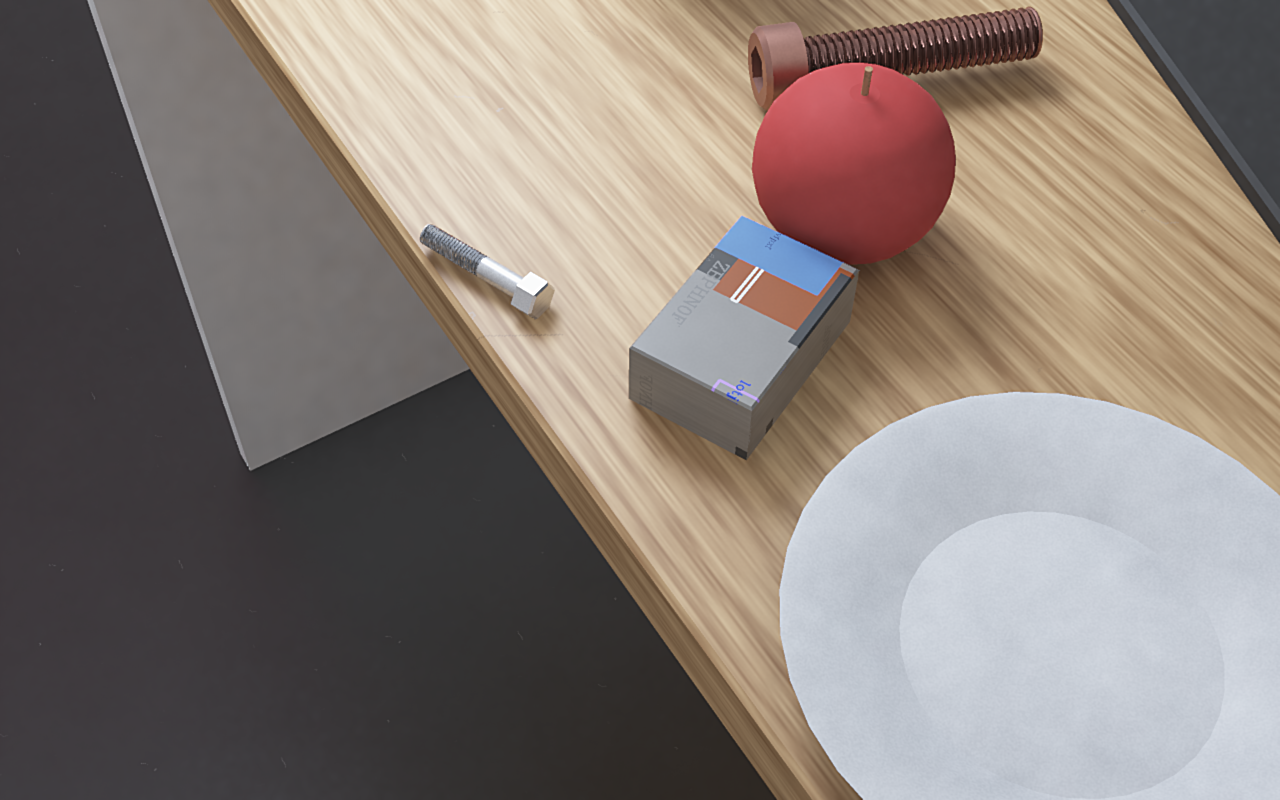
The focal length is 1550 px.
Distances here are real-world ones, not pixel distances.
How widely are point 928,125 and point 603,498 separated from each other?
0.159 meters

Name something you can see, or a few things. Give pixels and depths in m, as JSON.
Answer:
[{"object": "bolt", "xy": [494, 273], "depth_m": 0.519}, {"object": "plate", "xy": [1039, 609], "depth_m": 0.449}]

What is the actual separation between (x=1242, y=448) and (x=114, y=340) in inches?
42.63

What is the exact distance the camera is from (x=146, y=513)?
1.244 m

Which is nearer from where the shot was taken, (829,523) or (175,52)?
(829,523)

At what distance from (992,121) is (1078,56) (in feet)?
0.177

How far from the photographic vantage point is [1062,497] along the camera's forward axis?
0.470m

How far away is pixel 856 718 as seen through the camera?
1.368 feet

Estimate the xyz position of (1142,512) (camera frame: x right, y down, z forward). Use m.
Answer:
(0.151, 0.034, 0.465)

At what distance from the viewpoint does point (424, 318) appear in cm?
125.6

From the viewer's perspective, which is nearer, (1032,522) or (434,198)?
(1032,522)

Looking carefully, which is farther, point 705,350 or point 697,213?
point 697,213

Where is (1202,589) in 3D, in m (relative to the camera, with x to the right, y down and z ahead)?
(0.165, 0.055, 0.452)

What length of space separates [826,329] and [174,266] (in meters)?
1.035

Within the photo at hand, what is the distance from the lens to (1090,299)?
20.74 inches

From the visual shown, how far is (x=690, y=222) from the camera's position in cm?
54.7

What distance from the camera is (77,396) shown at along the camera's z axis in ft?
4.313

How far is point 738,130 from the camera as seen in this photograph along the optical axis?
576mm
